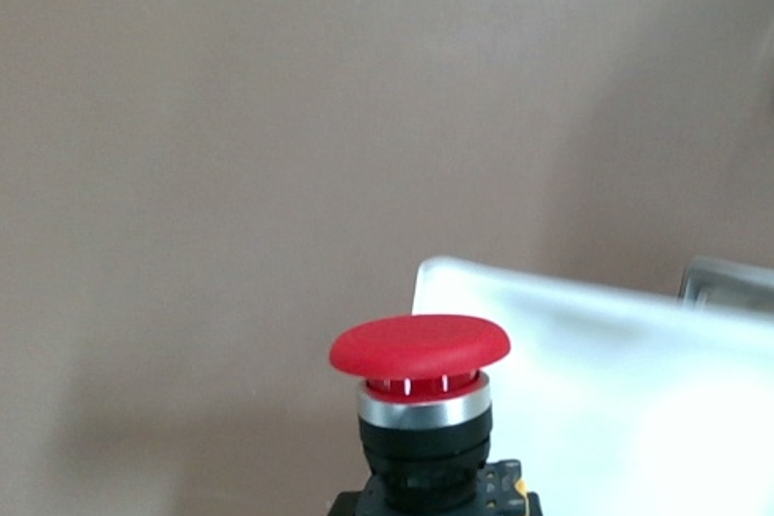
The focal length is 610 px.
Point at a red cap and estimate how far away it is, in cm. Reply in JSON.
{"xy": [412, 357], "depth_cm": 12.6}
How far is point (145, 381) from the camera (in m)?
0.41
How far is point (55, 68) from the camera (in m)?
0.38
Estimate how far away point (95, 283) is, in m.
0.40
